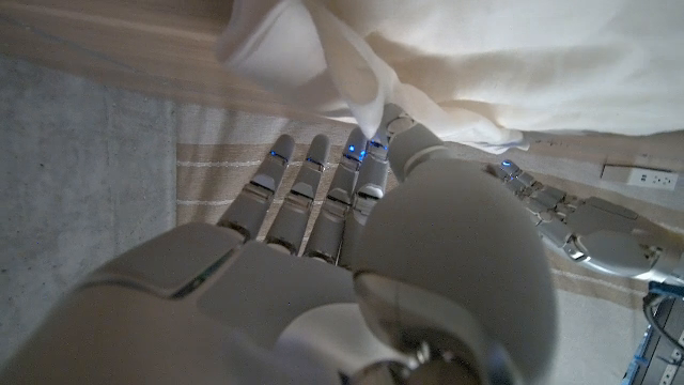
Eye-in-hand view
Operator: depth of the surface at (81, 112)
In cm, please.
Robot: About 46.3 centimeters
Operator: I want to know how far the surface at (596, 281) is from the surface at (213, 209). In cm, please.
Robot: About 125.0 centimeters
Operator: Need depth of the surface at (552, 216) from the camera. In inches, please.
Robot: About 10.7 inches
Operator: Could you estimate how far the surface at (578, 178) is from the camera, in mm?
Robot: About 727 millimeters
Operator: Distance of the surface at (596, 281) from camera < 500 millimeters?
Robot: No
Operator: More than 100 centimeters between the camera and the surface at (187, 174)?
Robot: No
